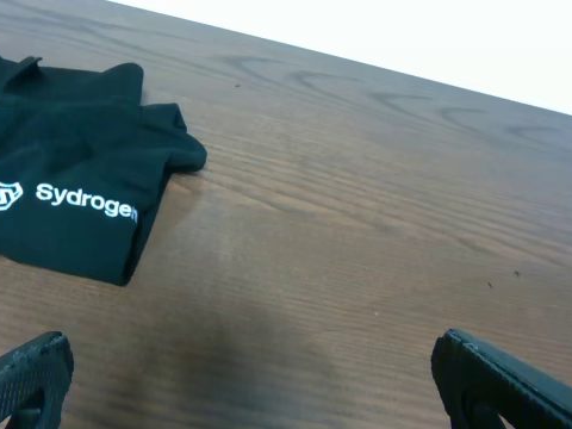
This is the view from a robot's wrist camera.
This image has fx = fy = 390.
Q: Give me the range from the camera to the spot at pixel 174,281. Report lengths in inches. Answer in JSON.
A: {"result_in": 9.9}
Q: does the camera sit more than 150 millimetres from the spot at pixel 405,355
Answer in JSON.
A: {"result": true}
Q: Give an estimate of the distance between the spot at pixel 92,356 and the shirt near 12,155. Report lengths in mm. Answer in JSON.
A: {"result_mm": 137}
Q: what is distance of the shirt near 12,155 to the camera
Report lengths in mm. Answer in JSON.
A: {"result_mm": 231}
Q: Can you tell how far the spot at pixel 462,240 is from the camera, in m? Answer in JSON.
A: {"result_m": 0.362}
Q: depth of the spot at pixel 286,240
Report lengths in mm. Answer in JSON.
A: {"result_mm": 303}
